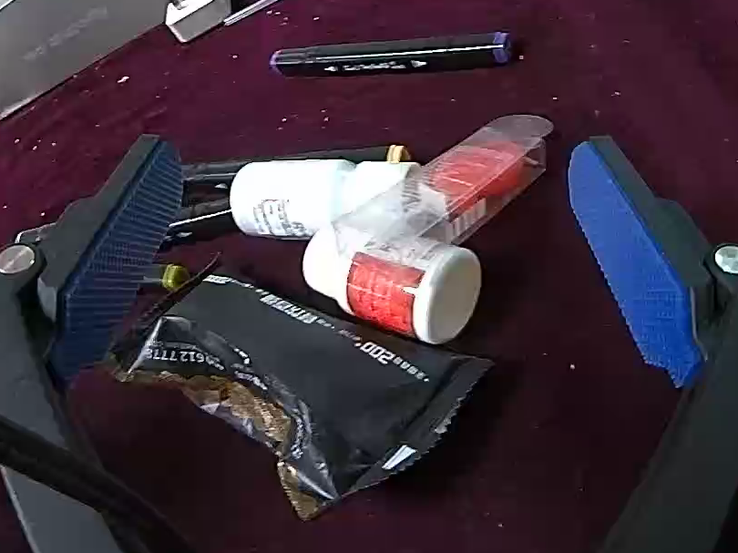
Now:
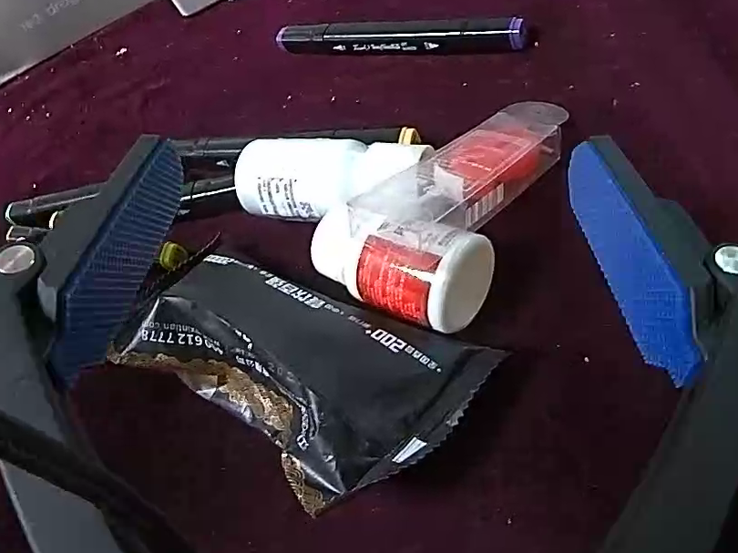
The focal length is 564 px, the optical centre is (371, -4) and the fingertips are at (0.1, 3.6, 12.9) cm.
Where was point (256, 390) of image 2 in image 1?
[256, 404]
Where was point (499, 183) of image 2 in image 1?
[481, 198]
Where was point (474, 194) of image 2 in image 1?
[455, 209]
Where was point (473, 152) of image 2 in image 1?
[456, 168]
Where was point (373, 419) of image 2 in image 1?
[363, 429]
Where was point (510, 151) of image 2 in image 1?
[492, 166]
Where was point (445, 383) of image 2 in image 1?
[434, 392]
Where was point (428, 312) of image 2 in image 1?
[415, 325]
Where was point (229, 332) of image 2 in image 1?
[227, 349]
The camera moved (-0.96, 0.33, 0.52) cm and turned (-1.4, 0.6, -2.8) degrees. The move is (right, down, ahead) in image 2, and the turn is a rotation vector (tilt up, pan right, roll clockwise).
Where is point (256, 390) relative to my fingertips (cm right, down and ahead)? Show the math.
Same point in image 1: (256, 404)
Lens distortion: too large to triangulate
Depth ~ 15.2 cm
Right of the camera ~ -3.9 cm
Down from the camera ~ 13.2 cm
From the fingertips = (right, down, depth) - fingertips = (-3.9, 13.2, 15.2) - (0.1, 3.6, 12.9) = (-4.0, 9.6, 2.3) cm
Between the fingers? no
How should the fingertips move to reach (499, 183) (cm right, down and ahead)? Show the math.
Same point in image 1: (481, 198)
Lens distortion: small
Without the rotation = (481, 198) rotated by (1.4, -0.6, 2.8) degrees = (464, 187)
Disparity in x = 464 - 499 = -35 px
Pixels from centre = 464 - 371 = 93 px
Depth = (focal length * move right - pixels from centre * move ahead) / disparity = (564 * (-0.96) - 93 * 0.52) / (-35) = (-541.44 - 48.36) / (-35) = -589.8 / (-35) = 16.9 cm
Right of the camera ~ 4.1 cm
Down from the camera ~ 5.9 cm
From the fingertips = (right, down, depth) - fingertips = (4.1, 5.9, 16.9) - (0.1, 3.6, 12.9) = (4.0, 2.3, 4.0) cm
Between the fingers? no
